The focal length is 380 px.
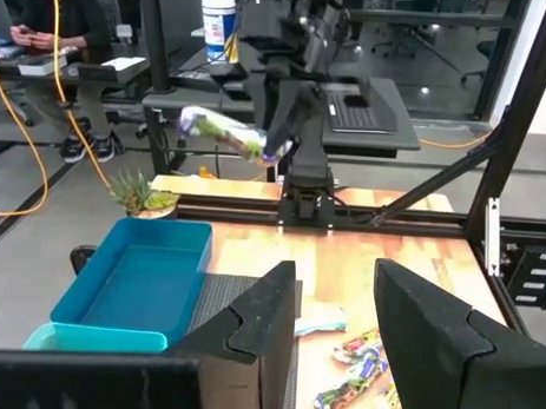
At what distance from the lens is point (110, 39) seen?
2596mm

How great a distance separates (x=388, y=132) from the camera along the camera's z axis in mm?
1106

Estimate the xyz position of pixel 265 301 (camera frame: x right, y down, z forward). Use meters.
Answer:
(-0.001, 0.019, 0.077)

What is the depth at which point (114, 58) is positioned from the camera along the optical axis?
221.5cm

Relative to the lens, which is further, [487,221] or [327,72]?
[487,221]

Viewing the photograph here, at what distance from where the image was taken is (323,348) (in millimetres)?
593

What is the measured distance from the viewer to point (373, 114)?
1.214 m

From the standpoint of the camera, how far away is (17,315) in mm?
1645

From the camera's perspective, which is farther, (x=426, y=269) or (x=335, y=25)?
(x=426, y=269)

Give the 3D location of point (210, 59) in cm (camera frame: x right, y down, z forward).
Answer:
(-21.8, -50.8, 135.4)

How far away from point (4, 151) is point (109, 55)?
1382 mm

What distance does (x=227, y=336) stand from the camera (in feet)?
0.205

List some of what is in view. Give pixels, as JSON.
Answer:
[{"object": "held bar", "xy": [222, 127]}]

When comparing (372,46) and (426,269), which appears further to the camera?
(372,46)

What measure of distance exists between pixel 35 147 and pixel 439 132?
344.6 centimetres

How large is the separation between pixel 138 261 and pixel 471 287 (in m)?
0.638

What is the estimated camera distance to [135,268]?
0.731m

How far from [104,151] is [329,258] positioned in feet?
8.174
